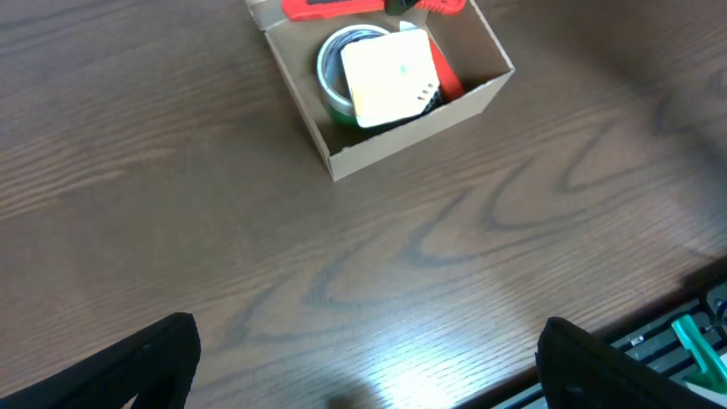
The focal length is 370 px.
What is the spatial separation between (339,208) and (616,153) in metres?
0.329

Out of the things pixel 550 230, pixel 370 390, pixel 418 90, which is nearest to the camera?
pixel 418 90

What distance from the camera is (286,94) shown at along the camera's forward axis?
0.432 m

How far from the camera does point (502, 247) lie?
0.407 metres

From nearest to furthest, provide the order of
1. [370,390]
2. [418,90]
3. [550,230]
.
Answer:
[418,90] → [370,390] → [550,230]

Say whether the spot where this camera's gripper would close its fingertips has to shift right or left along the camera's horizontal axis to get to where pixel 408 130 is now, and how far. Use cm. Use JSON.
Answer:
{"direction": "right", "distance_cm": 4.1}

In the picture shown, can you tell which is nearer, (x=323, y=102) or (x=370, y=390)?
(x=370, y=390)

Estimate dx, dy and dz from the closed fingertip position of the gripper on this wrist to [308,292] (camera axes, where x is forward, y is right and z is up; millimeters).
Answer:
(301, -61, -60)

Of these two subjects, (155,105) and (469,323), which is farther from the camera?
(155,105)

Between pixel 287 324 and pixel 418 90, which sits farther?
pixel 287 324

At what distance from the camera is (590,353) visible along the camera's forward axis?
0.244ft

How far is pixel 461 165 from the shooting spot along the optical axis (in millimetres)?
422

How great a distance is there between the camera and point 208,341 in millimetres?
386

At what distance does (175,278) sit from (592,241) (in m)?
0.461

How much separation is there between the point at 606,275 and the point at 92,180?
1.913 feet

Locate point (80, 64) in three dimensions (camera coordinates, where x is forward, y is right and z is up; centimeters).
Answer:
(43.5, -34.1, 16.8)

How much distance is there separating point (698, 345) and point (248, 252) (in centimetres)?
46.8

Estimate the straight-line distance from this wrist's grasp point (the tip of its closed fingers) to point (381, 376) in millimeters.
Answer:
323

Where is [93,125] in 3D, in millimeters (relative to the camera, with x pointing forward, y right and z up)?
(422, -315, 92)

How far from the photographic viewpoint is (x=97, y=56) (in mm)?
437

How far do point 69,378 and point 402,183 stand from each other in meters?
0.371

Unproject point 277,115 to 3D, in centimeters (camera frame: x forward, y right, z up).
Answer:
(42.8, -10.2, 10.4)

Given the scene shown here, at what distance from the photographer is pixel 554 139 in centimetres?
42.9

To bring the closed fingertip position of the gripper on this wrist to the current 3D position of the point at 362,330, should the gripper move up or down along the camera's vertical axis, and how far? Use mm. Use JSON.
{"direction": "down", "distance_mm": 99}

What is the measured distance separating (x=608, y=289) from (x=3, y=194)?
0.677 meters

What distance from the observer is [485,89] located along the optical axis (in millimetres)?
337

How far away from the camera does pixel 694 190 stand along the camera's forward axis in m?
0.422
